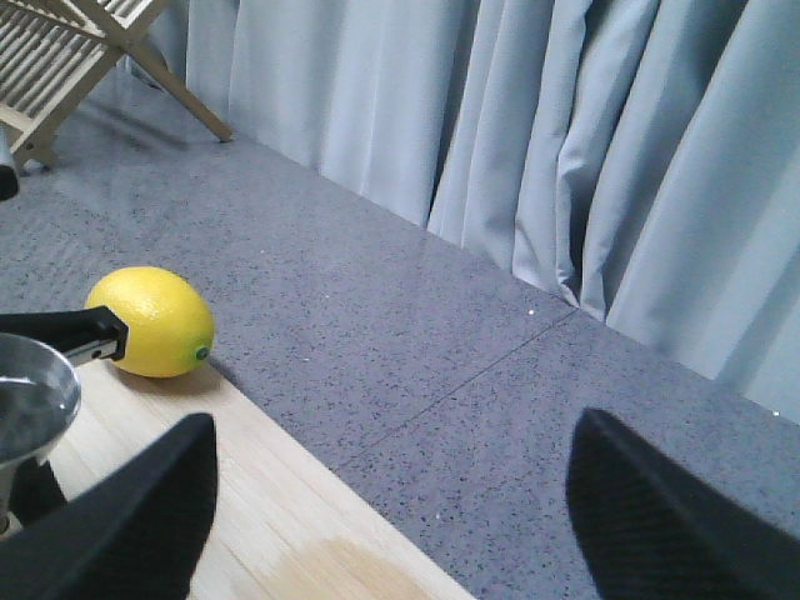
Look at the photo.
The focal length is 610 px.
**Question:** Advance the TCP 3 centimetres along its approach direction: would it remain short of the jigger seen at 45,349?
**Answer:** yes

**Question:** What's the depth of the lemon seen at 168,318 in this frame? I need it in cm. Answer in a sentence.
**Answer:** It's 35.8 centimetres away.

**Question:** How far left/right must the TCP travel to sit in line with the jigger seen at 45,349? I need it in cm. Tell me briefly.
**Answer:** Looks like 10.6 centimetres left.

